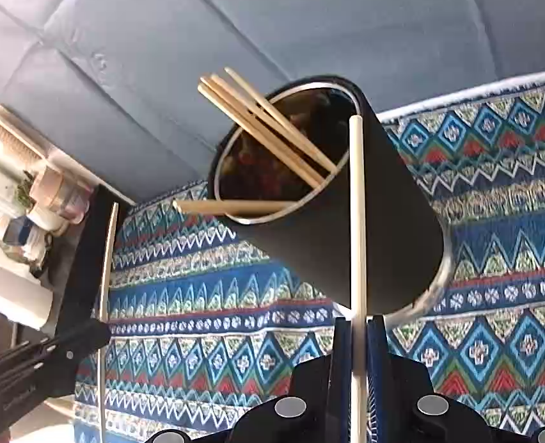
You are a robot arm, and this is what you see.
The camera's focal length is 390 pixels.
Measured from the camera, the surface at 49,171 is 57.6cm away.
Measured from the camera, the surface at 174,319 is 46.2cm away.
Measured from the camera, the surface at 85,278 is 58.3cm away.
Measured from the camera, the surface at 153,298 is 50.8cm away.
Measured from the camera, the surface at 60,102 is 46.2cm away.
